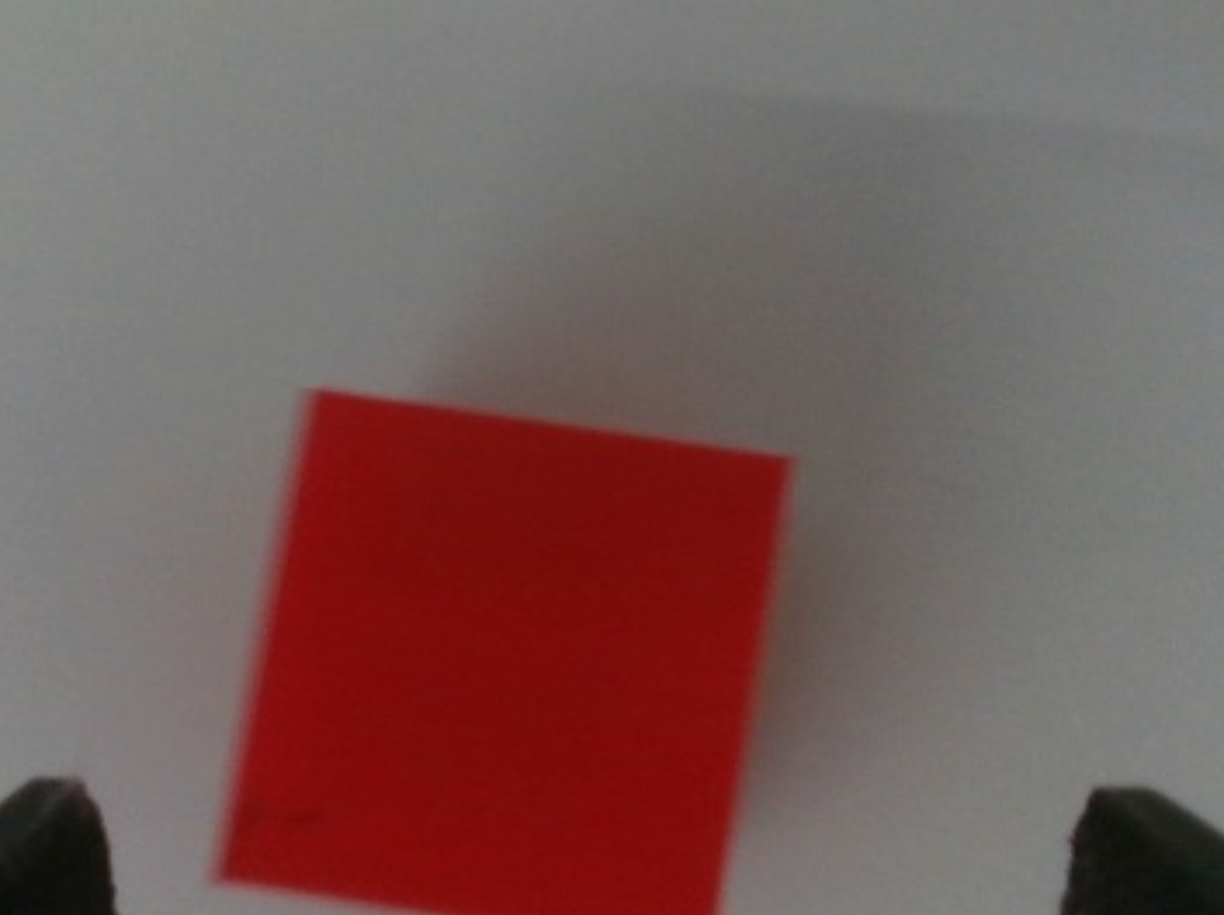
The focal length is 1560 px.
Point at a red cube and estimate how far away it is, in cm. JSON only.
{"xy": [504, 691], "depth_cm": 16.1}
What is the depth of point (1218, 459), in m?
0.200
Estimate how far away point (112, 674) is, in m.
0.208
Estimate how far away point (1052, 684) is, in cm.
19.9
